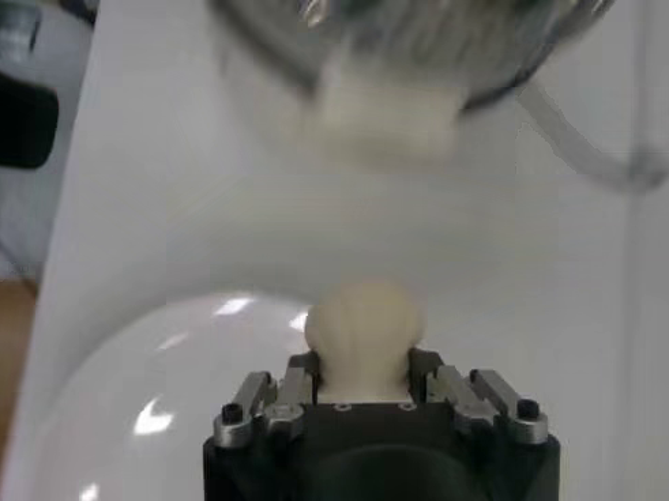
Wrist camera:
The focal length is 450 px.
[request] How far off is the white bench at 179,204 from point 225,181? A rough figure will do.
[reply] 48 mm
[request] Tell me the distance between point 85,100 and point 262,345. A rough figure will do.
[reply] 281 mm
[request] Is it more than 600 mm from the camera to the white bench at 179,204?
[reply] no
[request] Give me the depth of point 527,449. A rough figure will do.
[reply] 140 mm
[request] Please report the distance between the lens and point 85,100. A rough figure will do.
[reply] 423 mm
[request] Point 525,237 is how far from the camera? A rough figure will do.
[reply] 478 mm
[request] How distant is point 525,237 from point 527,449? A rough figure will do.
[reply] 375 mm
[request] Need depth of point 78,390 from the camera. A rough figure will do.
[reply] 370 mm
